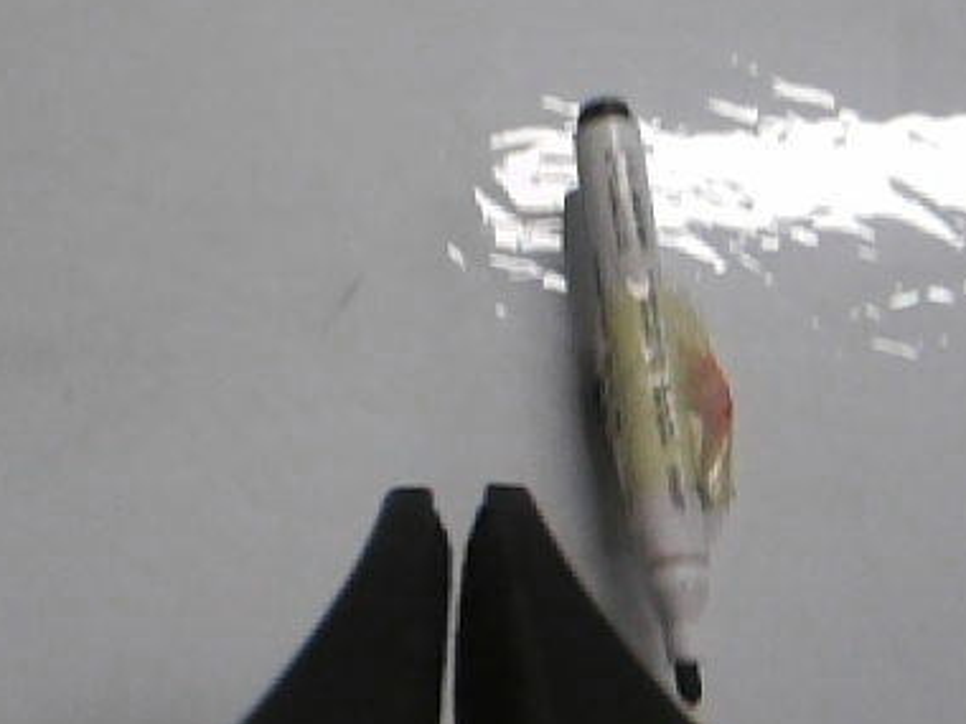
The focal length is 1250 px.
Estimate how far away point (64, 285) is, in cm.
30.2
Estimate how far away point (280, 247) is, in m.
0.31
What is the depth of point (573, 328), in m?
0.30
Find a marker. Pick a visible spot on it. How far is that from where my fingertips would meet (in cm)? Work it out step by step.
Where the fingertips would meet: at (452, 577), depth ≈ 11.6 cm
Marker: at (667, 400), depth ≈ 26.5 cm
Ahead = object depth − fingertip depth = 26.5 − 11.6 = 14.9 cm
Right of the fingertips ≈ 4.5 cm
Down from the fingertips ≈ 0.5 cm
Total distance = √(ahead² + right² + down²) = √(14.9² + 4.5² + 0.5²) = 15.6 cm
